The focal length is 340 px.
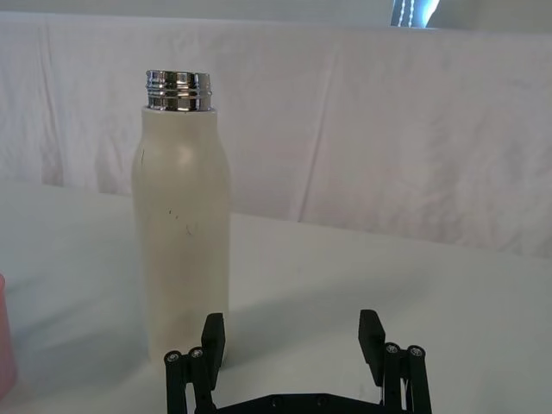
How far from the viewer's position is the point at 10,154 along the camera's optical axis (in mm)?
725

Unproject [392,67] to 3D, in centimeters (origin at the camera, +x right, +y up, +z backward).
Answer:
(17.3, 21.9, -51.1)

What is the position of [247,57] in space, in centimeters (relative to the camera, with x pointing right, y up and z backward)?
(-5.2, 25.3, -55.1)

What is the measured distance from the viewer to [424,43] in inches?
19.44

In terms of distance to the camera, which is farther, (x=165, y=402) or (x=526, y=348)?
(x=526, y=348)

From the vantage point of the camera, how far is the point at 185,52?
574mm

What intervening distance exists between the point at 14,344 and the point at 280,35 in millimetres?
513

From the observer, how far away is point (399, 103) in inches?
20.71

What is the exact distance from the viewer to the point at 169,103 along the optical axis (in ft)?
0.67

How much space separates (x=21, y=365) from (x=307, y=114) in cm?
47.6

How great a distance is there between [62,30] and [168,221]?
60.9cm

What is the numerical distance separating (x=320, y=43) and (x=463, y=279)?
15.62 inches

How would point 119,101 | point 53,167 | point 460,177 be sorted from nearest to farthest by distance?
1. point 460,177
2. point 119,101
3. point 53,167

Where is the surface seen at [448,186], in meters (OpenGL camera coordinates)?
(0.280, 0.042, -0.556)

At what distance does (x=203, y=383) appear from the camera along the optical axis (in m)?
0.14

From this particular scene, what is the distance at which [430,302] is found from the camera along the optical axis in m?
0.39

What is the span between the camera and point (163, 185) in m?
0.21

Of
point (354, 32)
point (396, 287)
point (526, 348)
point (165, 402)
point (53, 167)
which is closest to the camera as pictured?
point (165, 402)

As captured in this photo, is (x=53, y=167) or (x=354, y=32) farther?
(x=53, y=167)

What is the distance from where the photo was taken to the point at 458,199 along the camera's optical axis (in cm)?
56.1

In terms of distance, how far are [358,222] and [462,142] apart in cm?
20.8

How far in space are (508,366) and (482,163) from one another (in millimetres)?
340

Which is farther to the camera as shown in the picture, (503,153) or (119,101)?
(119,101)
